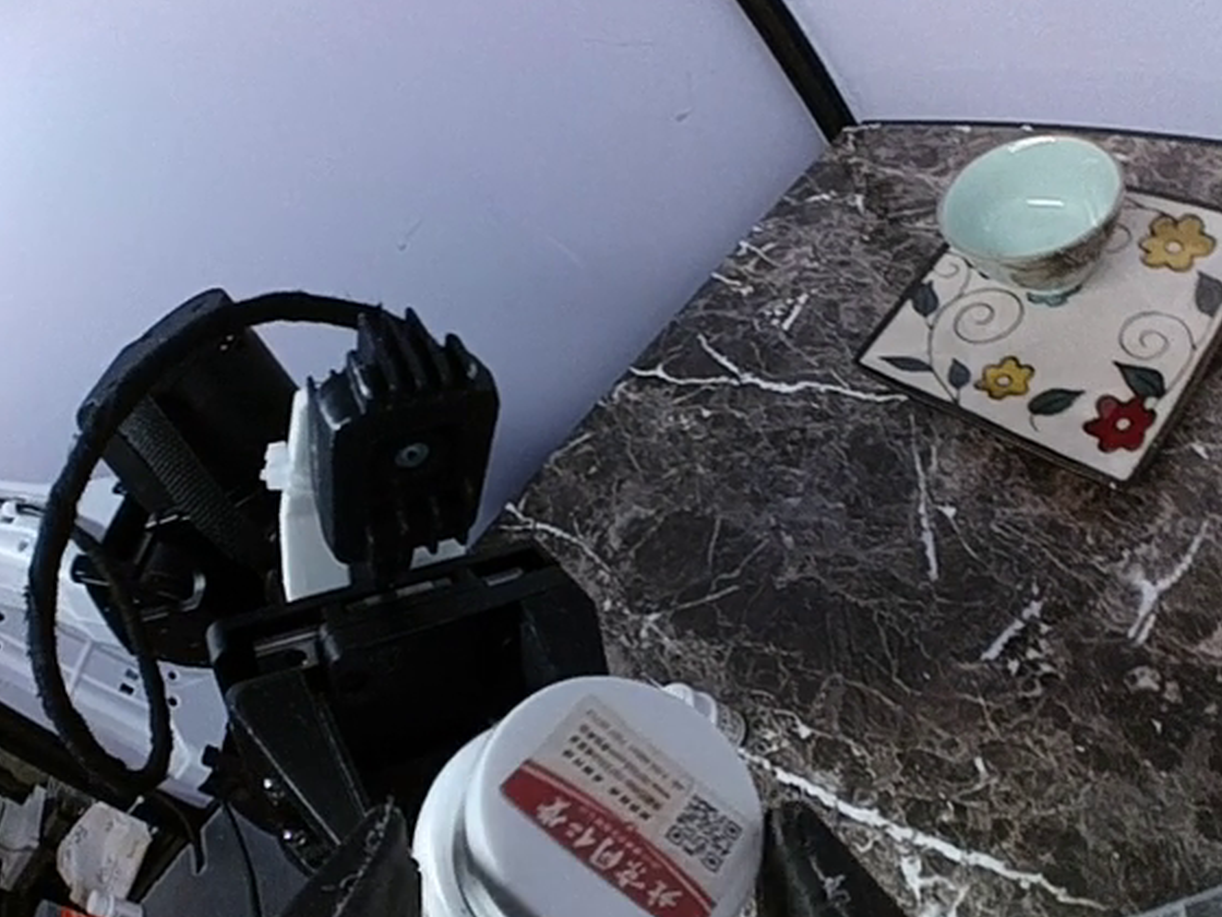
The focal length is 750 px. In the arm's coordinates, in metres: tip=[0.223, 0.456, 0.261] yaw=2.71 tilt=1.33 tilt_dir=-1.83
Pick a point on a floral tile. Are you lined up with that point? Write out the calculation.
Floral tile: pixel (1083, 374)
Spot straight below the gripper: (589, 842)
Offset right in the picture ~ 0.164 m
Offset up in the picture ~ 0.254 m
Picture right, in the arm's axes = (cos(yaw), sin(yaw)) = (cos(2.71), sin(2.71)) = (-0.908, 0.418)
Picture up, in the arm's axes = (-sin(yaw), cos(yaw)) = (-0.418, -0.908)
Move = offset right * picture right + offset up * picture up = 0.164 * (-0.908, 0.418) + 0.254 * (-0.418, -0.908) = (-0.255, -0.162) m
New position = tip + move = (0.223, 0.456) + (-0.255, -0.162) = (-0.032, 0.294) m
Distance to move = sqrt((-0.255)**2 + (-0.162)**2) = 0.302 m
Lined up (within 0.02 m)? 0.302 >= 0.02, so no
